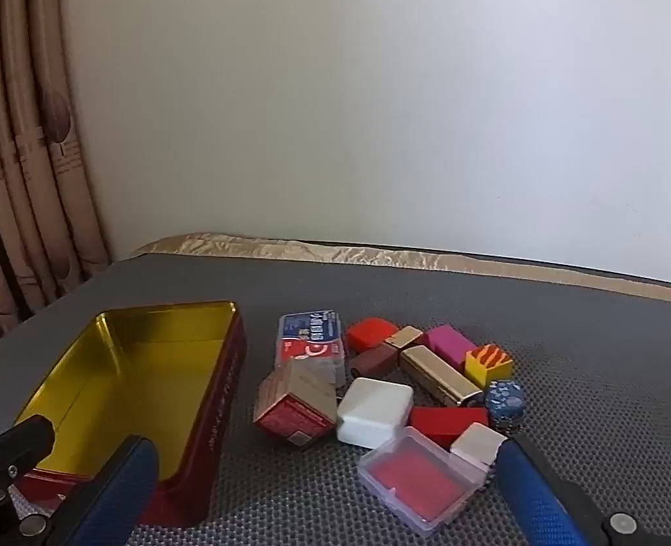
In this picture, how far from the camera is point <386, 83> in mm?
Roughly 549 mm

Looking at this photo, would you say point <101, 118> is nearer to the camera than point <177, 0>? (yes/no)
No

quick q: point <445, 111> under 1000 mm from the cam? (yes/no)
Yes

